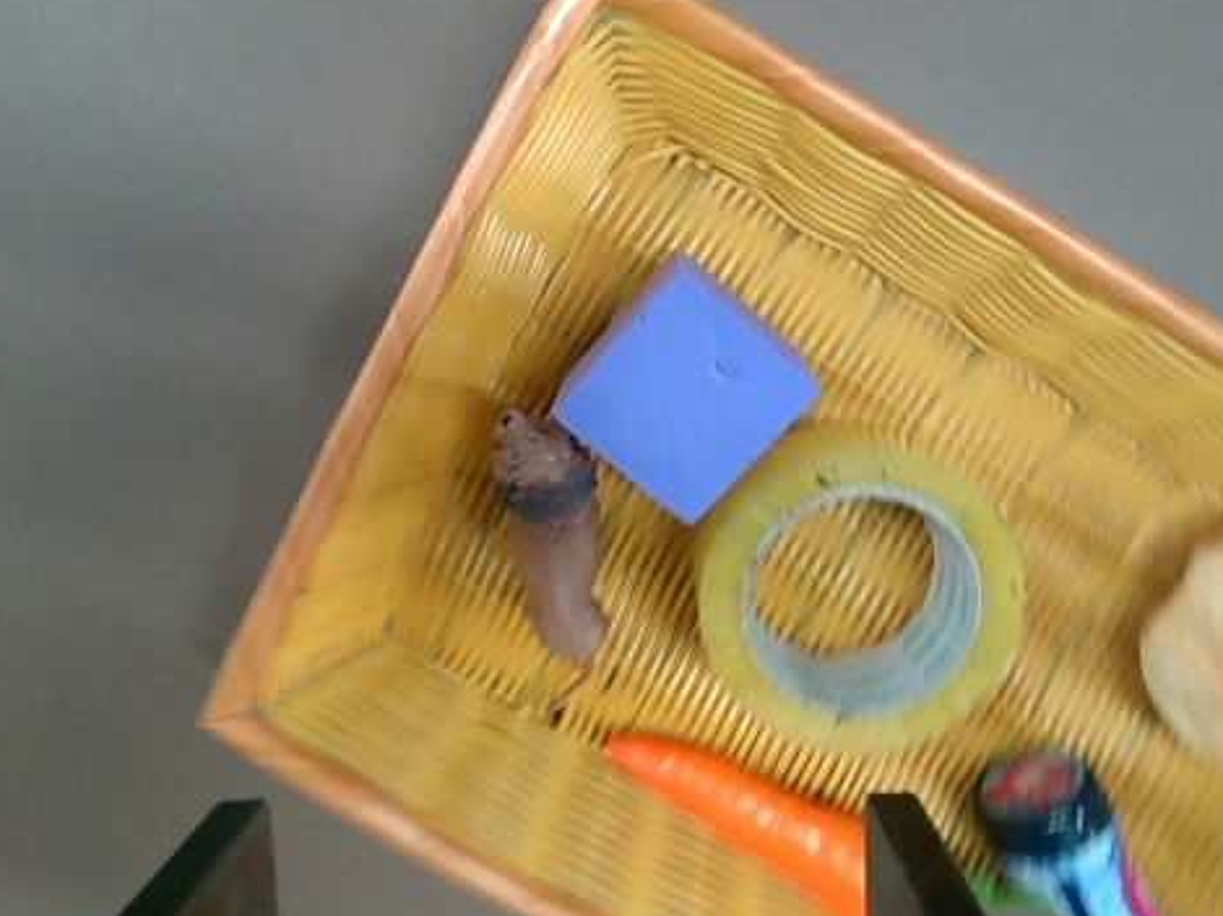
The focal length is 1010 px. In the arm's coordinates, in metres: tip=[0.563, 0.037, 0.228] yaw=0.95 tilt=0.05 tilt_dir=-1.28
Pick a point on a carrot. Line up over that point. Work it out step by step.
Carrot: pixel (802, 841)
Going straight down, the gripper lands at: (623, 507)
Error right in the image ≈ 0.067 m
Error up in the image ≈ -0.129 m
Image right, in the arm's axes = (cos(yaw), sin(yaw)) = (cos(0.95), sin(0.95)) = (0.582, 0.813)
Image up, in the arm's axes = (-sin(yaw), cos(yaw)) = (-0.813, 0.582)
Move = error right × image right + error up × image up = 0.067 × (0.582, 0.813) + (-0.129) × (-0.813, 0.582) = (0.144, -0.021) m
New position = tip + move = (0.563, 0.037) + (0.144, -0.021) = (0.707, 0.016) m
Distance to move = √(0.144² + (-0.021)²) = 0.146 m
Lined up before the move (within 0.02 m)? 0.146 ≥ 0.02, so no
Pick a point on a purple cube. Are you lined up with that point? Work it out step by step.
Purple cube: pixel (688, 389)
Going straight down, the gripper lands at: (623, 507)
Error right in the image ≈ 0.023 m
Error up in the image ≈ 0.052 m
Image right, in the arm's axes = (cos(yaw), sin(yaw)) = (cos(0.95), sin(0.95)) = (0.582, 0.813)
Image up, in the arm's axes = (-sin(yaw), cos(yaw)) = (-0.813, 0.582)
Move = error right × image right + error up × image up = 0.023 × (0.582, 0.813) + 0.052 × (-0.813, 0.582) = (-0.029, 0.049) m
New position = tip + move = (0.563, 0.037) + (-0.029, 0.049) = (0.534, 0.086) m
Distance to move = √((-0.029)² + 0.049²) = 0.057 m
Lined up (within 0.02 m)? 0.057 ≥ 0.02, so no
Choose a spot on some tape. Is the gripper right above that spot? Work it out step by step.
Tape: pixel (888, 693)
Going straight down, the gripper lands at: (623, 507)
Error right in the image ≈ 0.095 m
Error up in the image ≈ -0.061 m
Image right, in the arm's axes = (cos(yaw), sin(yaw)) = (cos(0.95), sin(0.95)) = (0.582, 0.813)
Image up, in the arm's axes = (-sin(yaw), cos(yaw)) = (-0.813, 0.582)
Move = error right × image right + error up × image up = 0.095 × (0.582, 0.813) + (-0.061) × (-0.813, 0.582) = (0.105, 0.042) m
New position = tip + move = (0.563, 0.037) + (0.105, 0.042) = (0.668, 0.079) m
Distance to move = √(0.105² + 0.042²) = 0.113 m
Lined up (within 0.02 m)? 0.113 ≥ 0.02, so no
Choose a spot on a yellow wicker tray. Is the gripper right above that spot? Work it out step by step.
Yellow wicker tray: pixel (964, 329)
Going straight down, the gripper lands at: (623, 507)
Error right in the image ≈ 0.126 m
Error up in the image ≈ 0.067 m
Image right, in the arm's axes = (cos(yaw), sin(yaw)) = (cos(0.95), sin(0.95)) = (0.582, 0.813)
Image up, in the arm's axes = (-sin(yaw), cos(yaw)) = (-0.813, 0.582)
Move = error right × image right + error up × image up = 0.126 × (0.582, 0.813) + 0.067 × (-0.813, 0.582) = (0.019, 0.141) m
New position = tip + move = (0.563, 0.037) + (0.019, 0.141) = (0.582, 0.178) m
Distance to move = √(0.019² + 0.141²) = 0.142 m
Lined up (within 0.02 m)? 0.142 ≥ 0.02, so no
